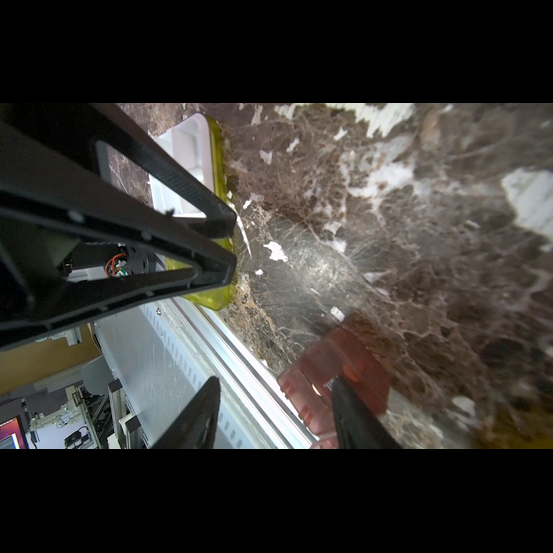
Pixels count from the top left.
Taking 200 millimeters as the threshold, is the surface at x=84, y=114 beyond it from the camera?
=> No.
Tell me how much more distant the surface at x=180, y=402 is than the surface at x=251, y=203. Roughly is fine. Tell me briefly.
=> Looks like 158 millimeters.
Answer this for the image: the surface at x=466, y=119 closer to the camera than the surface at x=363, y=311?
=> Yes.
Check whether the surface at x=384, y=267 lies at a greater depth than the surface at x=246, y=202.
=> No.
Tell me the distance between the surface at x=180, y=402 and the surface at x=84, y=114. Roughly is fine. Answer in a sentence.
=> My estimate is 334 millimeters.
